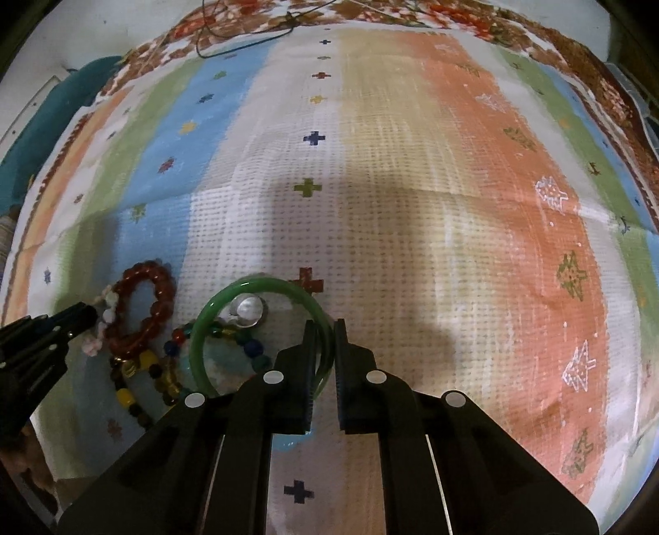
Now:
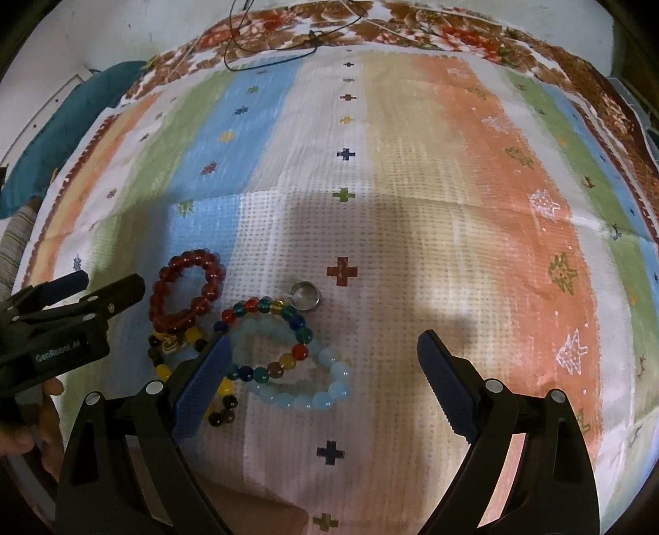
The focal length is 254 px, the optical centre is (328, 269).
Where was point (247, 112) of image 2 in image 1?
[211, 100]
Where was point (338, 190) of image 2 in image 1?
[301, 182]
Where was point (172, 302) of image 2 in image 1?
[128, 320]
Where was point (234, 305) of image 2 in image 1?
[184, 326]
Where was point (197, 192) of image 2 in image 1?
[152, 193]
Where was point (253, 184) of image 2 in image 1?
[206, 181]
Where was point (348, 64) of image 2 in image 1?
[324, 42]
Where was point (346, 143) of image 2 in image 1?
[315, 125]
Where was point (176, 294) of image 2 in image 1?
[131, 312]
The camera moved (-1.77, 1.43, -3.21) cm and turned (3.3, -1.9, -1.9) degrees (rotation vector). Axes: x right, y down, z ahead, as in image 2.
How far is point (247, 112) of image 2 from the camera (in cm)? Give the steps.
Same point in image 1: (211, 100)
Lens distortion: too large to triangulate
Depth ≈ 26.9 cm
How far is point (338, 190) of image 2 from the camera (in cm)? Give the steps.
Same point in image 1: (301, 182)
Lens distortion: small
Without the rotation = (301, 182) rotated by (-3.3, 1.9, 1.9) degrees = (312, 198)
Disparity in x = 312 − 338 = -26 px
Pixels from centre = 312 − 328 = -16 px
Depth = (focal length × move right − pixels from centre × move ahead) / disparity = (254 × (-1.77) − (-16) × (-3.21)) / (-26) = (-449.58 − 51.36) / (-26) = -500.94 / (-26) = 19.3 cm
